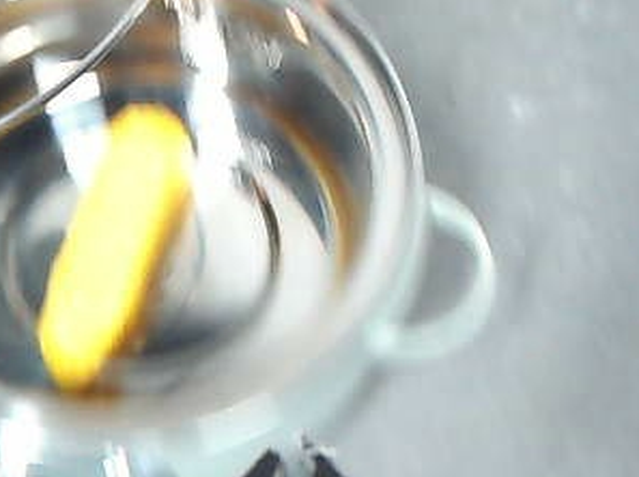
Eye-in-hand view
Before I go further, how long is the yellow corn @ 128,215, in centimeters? 13 cm.
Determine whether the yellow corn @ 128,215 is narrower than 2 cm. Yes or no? No.
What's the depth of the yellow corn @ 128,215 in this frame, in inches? 16 in.
